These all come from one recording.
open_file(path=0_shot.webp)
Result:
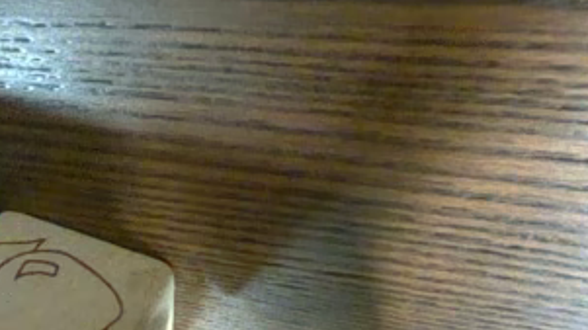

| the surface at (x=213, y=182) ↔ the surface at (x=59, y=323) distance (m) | 0.029 |
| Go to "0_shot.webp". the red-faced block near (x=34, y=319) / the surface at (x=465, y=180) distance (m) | 0.060 |
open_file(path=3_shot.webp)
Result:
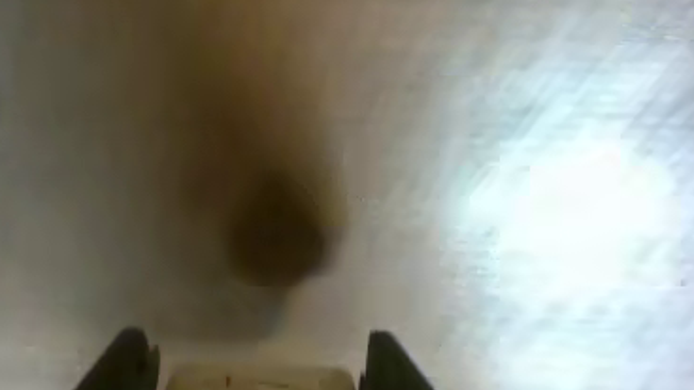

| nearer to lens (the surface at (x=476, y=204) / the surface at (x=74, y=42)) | surface at (x=74, y=42) |
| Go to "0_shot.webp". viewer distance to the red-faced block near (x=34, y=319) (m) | 0.086 |
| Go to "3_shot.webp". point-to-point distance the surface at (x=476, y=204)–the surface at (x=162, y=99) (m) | 0.051 |
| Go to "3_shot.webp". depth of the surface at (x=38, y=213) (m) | 0.095 |
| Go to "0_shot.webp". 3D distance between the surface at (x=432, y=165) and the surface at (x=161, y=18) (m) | 0.035 |
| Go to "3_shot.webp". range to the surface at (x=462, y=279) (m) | 0.111 |
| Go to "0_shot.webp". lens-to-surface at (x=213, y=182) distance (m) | 0.083 |
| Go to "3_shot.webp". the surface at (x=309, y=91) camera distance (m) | 0.085 |
